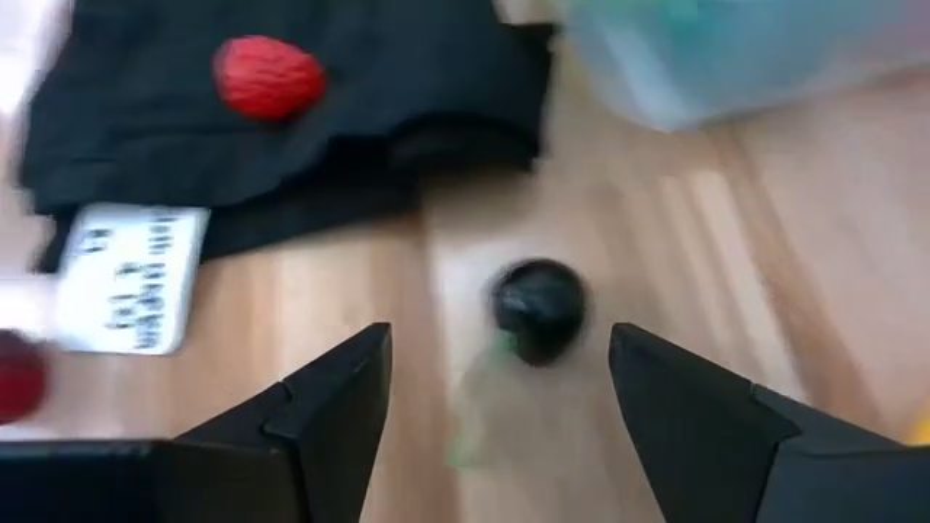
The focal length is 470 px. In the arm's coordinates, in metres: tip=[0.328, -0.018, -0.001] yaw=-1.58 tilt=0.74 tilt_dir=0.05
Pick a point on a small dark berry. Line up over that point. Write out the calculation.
Small dark berry: pixel (539, 305)
Spot straight below the gripper: (511, 351)
Gap right in the image ≈ 0.007 m
Gap up in the image ≈ 0.009 m
Image right, in the arm's axes = (cos(yaw), sin(yaw)) = (cos(-1.58), sin(-1.58)) = (-0.009, -1.000)
Image up, in the arm's axes = (-sin(yaw), cos(yaw)) = (1.000, -0.009)
Move = gap right × image right + gap up × image up = 0.007 × (-0.009, -1.000) + 0.009 × (1.000, -0.009) = (0.009, -0.007) m
Target = tip + move = (0.328, -0.018) + (0.009, -0.007) = (0.337, -0.025) m
Distance to move = √(0.009² + (-0.007)²) = 0.011 m
Lined up before moving (within 0.02 m)? 0.011 < 0.02, so yes
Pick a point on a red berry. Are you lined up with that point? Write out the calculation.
Red berry: pixel (268, 76)
Spot straight below the gripper: (511, 351)
Gap right in the image ≈ -0.067 m
Gap up in the image ≈ 0.077 m
Image right, in the arm's axes = (cos(yaw), sin(yaw)) = (cos(-1.58), sin(-1.58)) = (-0.009, -1.000)
Image up, in the arm's axes = (-sin(yaw), cos(yaw)) = (1.000, -0.009)
Move = gap right × image right + gap up × image up = -0.067 × (-0.009, -1.000) + 0.077 × (1.000, -0.009) = (0.078, 0.066) m
Target = tip + move = (0.328, -0.018) + (0.078, 0.066) = (0.406, 0.048) m
Distance to move = √(0.078² + 0.066²) = 0.102 m
Lined up (within 0.02 m)? 0.102 ≥ 0.02, so no
